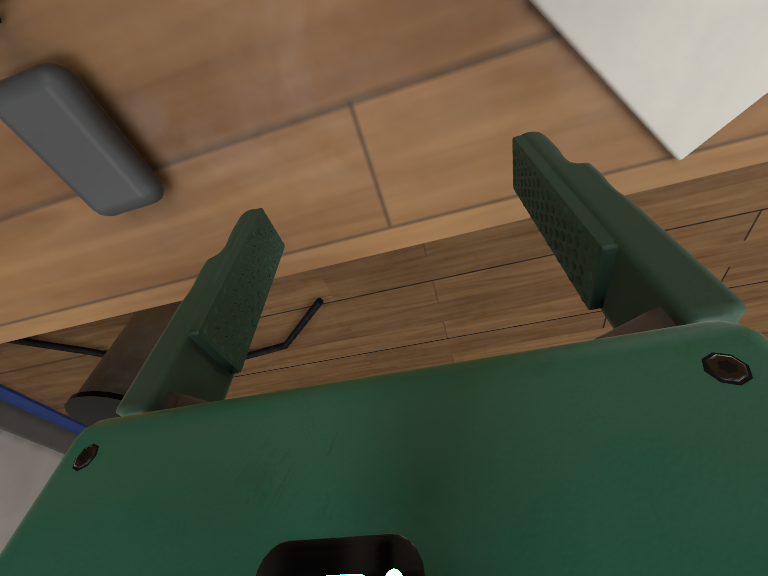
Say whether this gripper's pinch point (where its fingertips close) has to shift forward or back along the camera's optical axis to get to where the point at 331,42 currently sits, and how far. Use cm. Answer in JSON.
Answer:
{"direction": "forward", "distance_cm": 9.0}

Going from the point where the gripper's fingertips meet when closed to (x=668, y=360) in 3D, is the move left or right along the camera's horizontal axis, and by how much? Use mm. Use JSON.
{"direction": "right", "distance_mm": 35}

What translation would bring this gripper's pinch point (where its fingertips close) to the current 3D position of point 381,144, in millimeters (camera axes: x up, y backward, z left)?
(83, -139, 3)

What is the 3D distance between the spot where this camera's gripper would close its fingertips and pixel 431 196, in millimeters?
184

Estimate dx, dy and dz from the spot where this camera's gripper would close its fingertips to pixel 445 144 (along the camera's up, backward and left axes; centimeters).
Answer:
(8.3, -13.9, -5.2)

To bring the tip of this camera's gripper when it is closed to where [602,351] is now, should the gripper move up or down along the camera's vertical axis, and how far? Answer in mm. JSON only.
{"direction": "down", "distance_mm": 47}

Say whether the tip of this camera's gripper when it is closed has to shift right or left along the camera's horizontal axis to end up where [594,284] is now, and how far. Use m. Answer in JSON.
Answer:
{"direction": "right", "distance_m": 0.052}

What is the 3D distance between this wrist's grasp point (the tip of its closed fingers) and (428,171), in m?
0.173

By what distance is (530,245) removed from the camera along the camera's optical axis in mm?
1291

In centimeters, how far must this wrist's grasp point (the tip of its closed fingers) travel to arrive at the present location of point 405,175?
17.1

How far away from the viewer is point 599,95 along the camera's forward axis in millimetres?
255

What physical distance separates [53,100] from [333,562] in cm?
33.7

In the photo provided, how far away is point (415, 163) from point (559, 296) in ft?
4.679

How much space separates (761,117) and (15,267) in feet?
2.404

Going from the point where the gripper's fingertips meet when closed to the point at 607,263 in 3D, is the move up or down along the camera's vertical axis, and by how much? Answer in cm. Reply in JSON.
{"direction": "down", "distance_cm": 3.3}

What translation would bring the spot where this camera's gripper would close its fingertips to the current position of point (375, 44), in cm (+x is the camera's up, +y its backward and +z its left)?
(13.3, -9.1, 0.7)

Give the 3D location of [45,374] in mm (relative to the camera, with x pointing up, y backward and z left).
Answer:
(-495, -1892, 1938)

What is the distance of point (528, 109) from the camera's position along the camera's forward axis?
10.31 inches

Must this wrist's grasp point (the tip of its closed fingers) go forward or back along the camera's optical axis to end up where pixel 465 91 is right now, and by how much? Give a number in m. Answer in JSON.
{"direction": "forward", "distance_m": 0.112}

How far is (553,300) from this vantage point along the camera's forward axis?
59.25 inches
